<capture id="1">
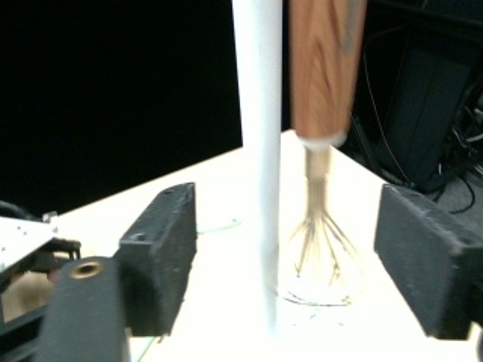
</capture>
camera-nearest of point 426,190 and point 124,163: point 124,163
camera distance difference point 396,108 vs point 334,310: 1.0 metres
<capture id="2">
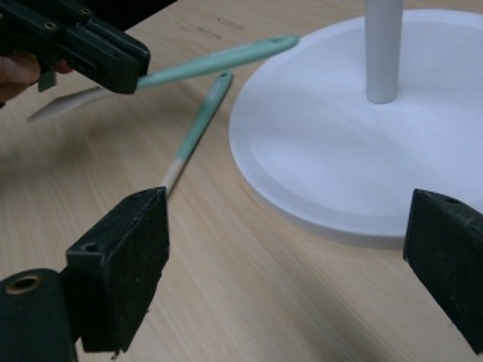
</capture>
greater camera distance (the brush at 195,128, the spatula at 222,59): the brush
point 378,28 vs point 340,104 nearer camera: point 378,28
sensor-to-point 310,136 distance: 0.2 metres
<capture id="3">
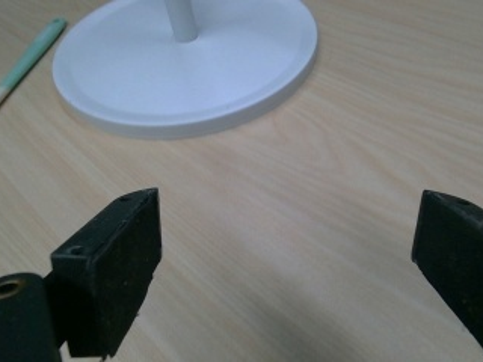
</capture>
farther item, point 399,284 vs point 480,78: point 480,78
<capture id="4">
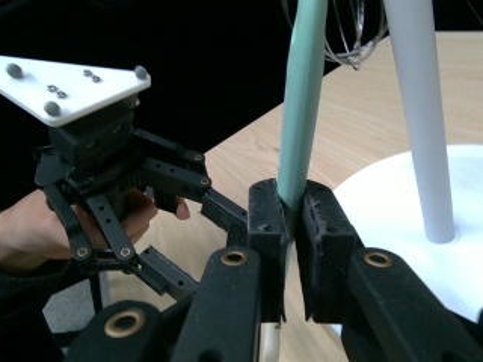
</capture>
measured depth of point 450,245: 0.2 metres
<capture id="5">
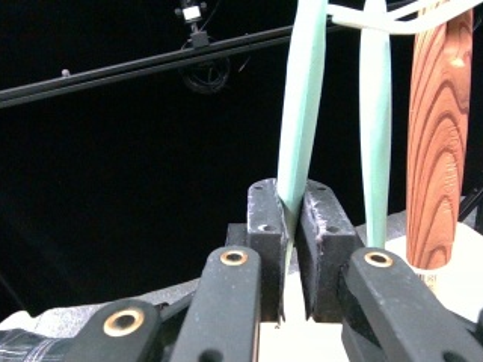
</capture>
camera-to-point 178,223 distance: 1.1 metres
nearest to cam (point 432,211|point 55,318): point 432,211
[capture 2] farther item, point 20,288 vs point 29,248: point 29,248
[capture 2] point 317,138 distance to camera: 0.2 metres
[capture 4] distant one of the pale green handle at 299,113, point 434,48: point 434,48
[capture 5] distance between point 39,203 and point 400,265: 1.2 metres
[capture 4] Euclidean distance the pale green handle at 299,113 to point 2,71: 0.2 metres
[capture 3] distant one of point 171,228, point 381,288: point 171,228
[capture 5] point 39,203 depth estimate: 1.0 metres
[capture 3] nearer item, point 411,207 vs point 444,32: point 411,207
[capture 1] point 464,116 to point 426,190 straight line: 0.3 metres
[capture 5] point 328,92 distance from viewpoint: 1.0 metres
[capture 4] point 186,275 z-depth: 0.2 metres
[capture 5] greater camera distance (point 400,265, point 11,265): point 11,265
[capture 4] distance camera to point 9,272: 0.3 metres
